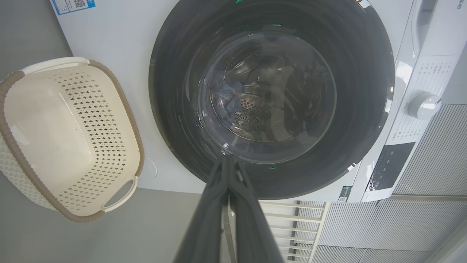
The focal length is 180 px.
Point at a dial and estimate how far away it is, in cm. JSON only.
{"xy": [423, 106], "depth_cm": 32.2}
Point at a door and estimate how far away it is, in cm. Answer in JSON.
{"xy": [175, 109], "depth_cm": 37.5}
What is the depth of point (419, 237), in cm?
72.7
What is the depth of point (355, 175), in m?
0.433
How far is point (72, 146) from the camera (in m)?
0.431
